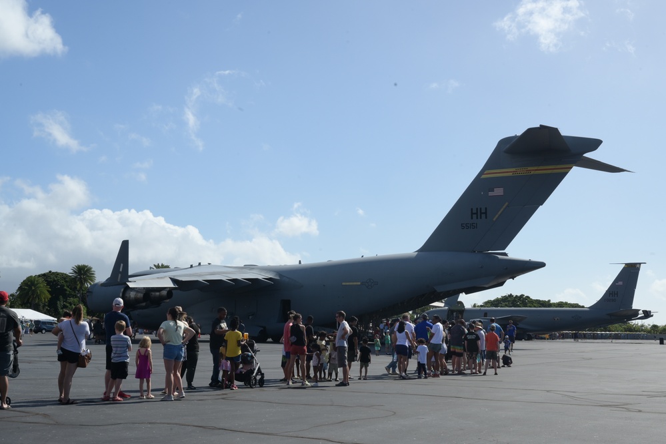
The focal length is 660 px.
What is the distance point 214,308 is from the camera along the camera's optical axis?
104 feet

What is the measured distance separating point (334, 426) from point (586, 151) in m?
19.6

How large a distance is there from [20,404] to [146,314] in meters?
24.0

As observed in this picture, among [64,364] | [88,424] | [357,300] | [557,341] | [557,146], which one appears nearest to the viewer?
[88,424]

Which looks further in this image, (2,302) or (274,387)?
(274,387)

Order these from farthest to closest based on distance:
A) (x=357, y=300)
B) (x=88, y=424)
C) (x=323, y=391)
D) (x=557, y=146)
(x=357, y=300) → (x=557, y=146) → (x=323, y=391) → (x=88, y=424)

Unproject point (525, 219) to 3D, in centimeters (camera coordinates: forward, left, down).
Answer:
(2620, -767, -8)

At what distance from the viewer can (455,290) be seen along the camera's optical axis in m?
26.9

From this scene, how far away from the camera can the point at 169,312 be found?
10.9 meters

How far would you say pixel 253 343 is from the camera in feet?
44.6

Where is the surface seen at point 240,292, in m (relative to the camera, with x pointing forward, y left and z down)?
(31.36, 4.43, 3.35)

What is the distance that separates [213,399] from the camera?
10.7 metres

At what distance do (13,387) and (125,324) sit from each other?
307cm

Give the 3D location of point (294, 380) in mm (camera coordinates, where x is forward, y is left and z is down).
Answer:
(14570, 859, 3509)

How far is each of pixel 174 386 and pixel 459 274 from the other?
17263 mm

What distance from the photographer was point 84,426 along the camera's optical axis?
785 cm

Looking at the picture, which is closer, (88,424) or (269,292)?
(88,424)

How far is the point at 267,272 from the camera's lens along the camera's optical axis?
32.1 m

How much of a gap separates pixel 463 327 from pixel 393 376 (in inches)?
110

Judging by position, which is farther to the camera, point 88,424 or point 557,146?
point 557,146

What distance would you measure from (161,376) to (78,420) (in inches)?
250

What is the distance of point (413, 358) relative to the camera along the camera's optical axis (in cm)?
2384

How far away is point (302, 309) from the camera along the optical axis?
1200 inches
